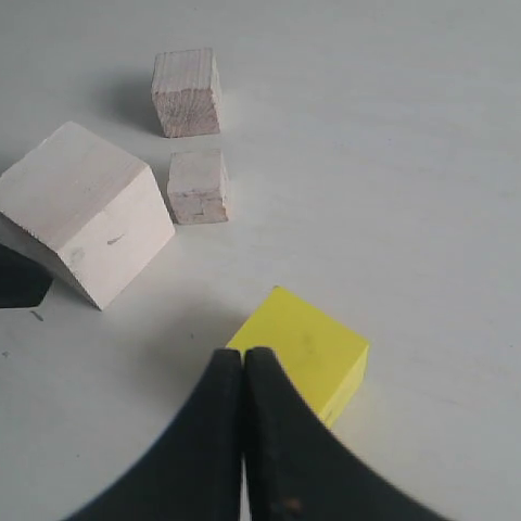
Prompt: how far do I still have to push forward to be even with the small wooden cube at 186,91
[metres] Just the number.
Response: 0.334

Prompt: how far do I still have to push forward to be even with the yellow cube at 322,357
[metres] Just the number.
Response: 0.135

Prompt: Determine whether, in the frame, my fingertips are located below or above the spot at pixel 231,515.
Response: above

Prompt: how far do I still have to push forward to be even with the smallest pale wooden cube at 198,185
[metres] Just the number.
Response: 0.270

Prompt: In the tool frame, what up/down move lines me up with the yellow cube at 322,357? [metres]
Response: down by 0.079

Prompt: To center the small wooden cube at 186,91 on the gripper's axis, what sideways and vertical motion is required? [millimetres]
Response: left by 36, up by 36

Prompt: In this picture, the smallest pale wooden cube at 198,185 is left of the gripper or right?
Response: left

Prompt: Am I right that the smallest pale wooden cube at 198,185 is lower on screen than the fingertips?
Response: no

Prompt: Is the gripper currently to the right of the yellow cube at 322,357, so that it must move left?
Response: no

